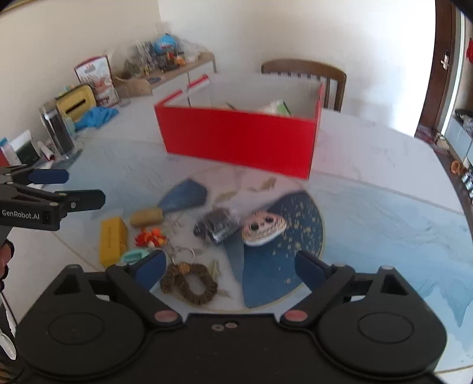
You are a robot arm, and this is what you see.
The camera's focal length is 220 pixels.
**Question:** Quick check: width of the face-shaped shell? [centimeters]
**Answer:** 5.4 cm.

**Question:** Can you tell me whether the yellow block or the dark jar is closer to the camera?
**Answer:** The yellow block.

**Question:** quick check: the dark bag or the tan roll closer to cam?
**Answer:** The dark bag.

